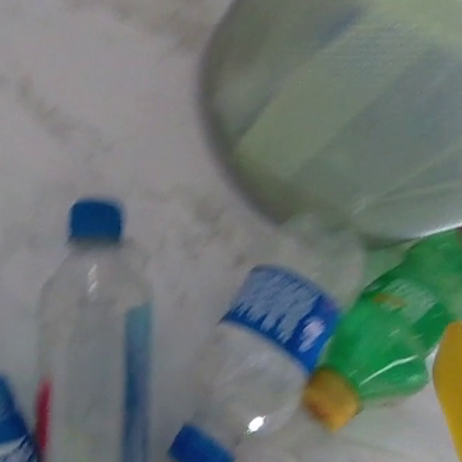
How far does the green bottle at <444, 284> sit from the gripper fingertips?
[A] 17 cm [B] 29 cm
B
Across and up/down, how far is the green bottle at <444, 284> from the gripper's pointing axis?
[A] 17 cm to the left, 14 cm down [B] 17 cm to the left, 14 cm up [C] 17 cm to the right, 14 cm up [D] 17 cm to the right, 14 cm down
D
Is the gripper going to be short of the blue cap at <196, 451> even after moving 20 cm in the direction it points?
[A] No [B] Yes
A
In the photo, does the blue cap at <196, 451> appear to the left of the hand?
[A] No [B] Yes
A
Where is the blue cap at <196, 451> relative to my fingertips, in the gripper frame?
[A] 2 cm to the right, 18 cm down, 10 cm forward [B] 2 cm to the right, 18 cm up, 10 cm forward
A
